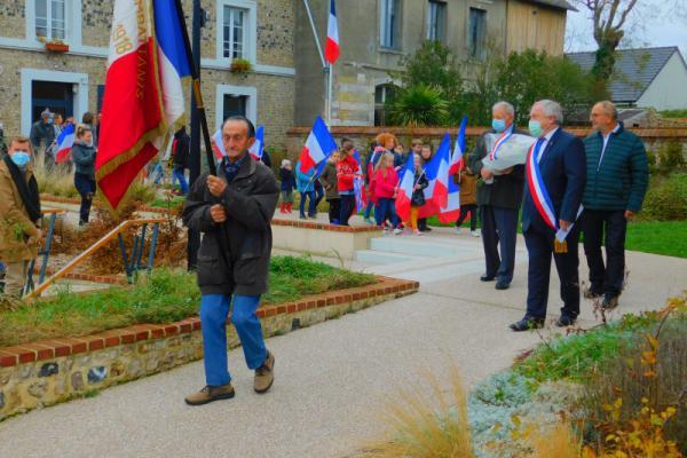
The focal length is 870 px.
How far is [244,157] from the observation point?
5699 millimetres

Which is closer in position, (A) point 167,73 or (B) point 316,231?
(A) point 167,73

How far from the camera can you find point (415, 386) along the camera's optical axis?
240 inches

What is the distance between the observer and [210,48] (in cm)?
2870

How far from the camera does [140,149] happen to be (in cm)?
599

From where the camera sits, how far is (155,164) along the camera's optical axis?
2130 centimetres

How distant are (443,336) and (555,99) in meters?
24.5

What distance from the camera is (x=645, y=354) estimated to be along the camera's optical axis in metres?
4.09

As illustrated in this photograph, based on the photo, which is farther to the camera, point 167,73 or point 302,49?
point 302,49

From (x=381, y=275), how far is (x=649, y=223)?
27.7 ft

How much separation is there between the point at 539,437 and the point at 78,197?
14301mm

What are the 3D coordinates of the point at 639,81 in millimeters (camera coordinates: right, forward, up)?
(16717, 49188, 8310)

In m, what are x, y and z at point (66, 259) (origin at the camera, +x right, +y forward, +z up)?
(-4.10, 12.91, -0.45)

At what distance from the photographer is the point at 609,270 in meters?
8.43

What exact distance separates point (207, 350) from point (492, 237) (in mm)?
4787

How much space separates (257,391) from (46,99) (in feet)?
69.2

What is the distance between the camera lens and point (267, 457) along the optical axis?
4.85 m

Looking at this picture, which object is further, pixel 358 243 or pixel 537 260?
pixel 358 243

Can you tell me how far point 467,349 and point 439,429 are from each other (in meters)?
2.67

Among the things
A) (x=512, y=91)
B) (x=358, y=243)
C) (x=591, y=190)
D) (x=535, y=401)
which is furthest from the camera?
(x=512, y=91)

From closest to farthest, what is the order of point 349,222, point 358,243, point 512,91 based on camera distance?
point 358,243 → point 349,222 → point 512,91

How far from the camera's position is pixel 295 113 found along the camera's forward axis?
31.6 metres

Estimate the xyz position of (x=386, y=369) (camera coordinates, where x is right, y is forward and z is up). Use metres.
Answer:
(0.32, 6.55, -1.05)
